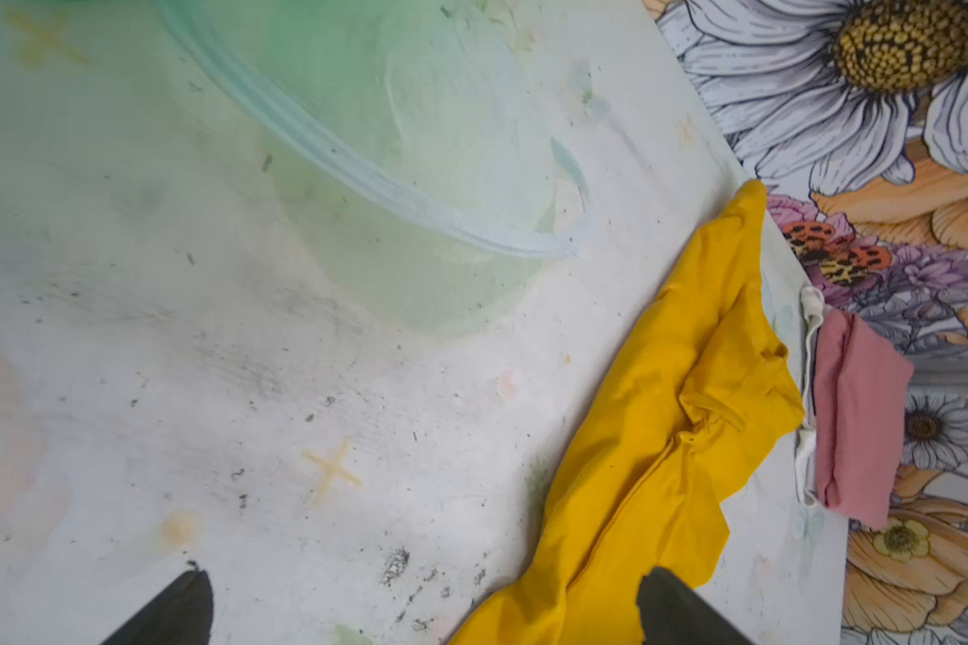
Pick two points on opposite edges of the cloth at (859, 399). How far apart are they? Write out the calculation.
True span: about 22.0 cm
Edge pixels: (844, 514), (869, 327)
Apparent span = sqrt((869 - 844)^2 + (514 - 327)^2) = 189 px
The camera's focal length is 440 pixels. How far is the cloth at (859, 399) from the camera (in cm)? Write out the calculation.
Depth = focal length * true span / apparent span = 440 * 22.0 / 189 = 51.2 cm
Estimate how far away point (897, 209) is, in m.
0.494
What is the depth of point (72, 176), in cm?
15.6
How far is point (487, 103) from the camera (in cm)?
27.1
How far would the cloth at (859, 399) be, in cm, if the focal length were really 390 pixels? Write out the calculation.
Depth = focal length * true span / apparent span = 390 * 22.0 / 189 = 45.4 cm
